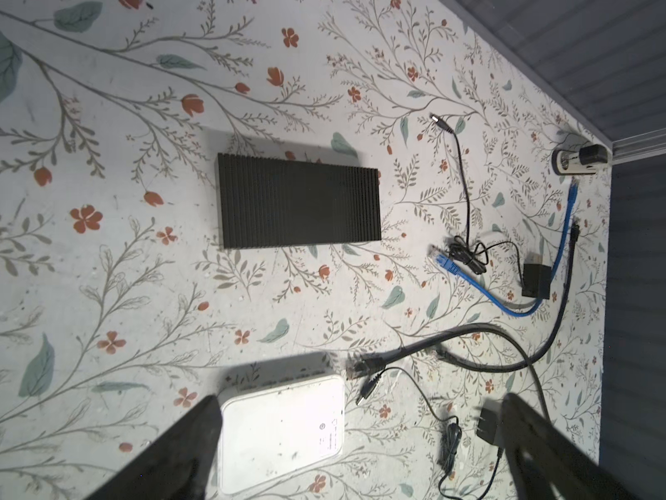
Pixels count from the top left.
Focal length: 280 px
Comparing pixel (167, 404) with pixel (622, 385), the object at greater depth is pixel (622, 385).
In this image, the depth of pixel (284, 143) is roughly 25.8 cm.
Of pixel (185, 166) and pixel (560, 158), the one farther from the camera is pixel (560, 158).
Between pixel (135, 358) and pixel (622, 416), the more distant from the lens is pixel (622, 416).
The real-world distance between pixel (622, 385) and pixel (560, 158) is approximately 49.1 cm.
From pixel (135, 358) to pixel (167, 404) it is 4.0 cm.
